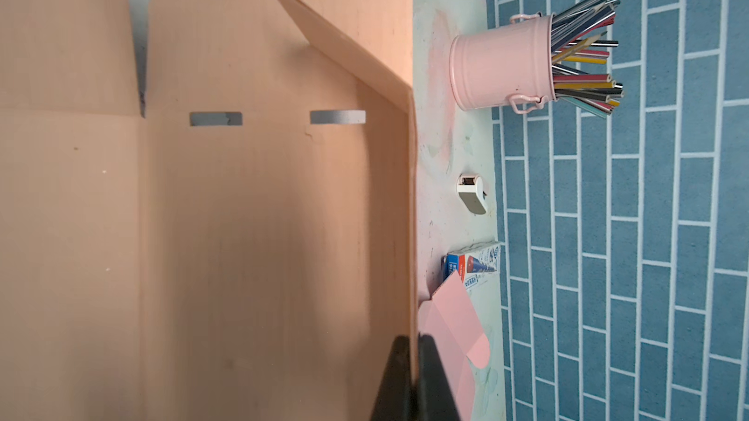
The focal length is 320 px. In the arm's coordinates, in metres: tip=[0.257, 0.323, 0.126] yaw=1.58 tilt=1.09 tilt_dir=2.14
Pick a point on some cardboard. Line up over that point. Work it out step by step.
Cardboard: at (185, 270)
Going straight down, the gripper lands at: (298, 317)
Error right in the image ≈ -0.020 m
Error up in the image ≈ 0.016 m
Image right, in the arm's axes = (cos(yaw), sin(yaw)) = (cos(1.58), sin(1.58)) = (-0.009, 1.000)
Image up, in the arm's axes = (-sin(yaw), cos(yaw)) = (-1.000, -0.009)
Move = error right · image right + error up · image up = -0.020 · (-0.009, 1.000) + 0.016 · (-1.000, -0.009) = (-0.016, -0.020) m
Goal = tip + move = (0.257, 0.323) + (-0.016, -0.020) = (0.241, 0.303) m
Length of the move = √((-0.016)² + (-0.020)²) = 0.026 m
Lined up before the move (within 0.02 m)? 0.026 ≥ 0.02, so no
